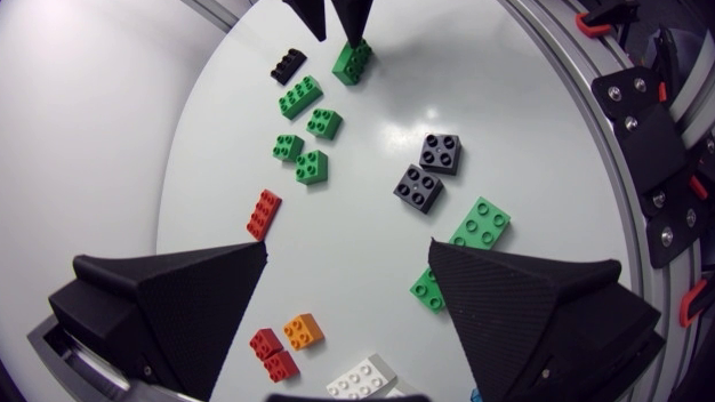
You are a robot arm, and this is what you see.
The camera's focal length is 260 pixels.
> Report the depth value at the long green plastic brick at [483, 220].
Around 18.4 centimetres
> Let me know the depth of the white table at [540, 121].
Around 18.8 centimetres
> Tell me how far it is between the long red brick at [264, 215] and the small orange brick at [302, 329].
Around 15.2 centimetres
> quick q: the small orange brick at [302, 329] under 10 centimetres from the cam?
No
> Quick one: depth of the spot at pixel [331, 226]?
Around 27.6 centimetres
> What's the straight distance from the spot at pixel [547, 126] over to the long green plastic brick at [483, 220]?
Around 11.2 centimetres
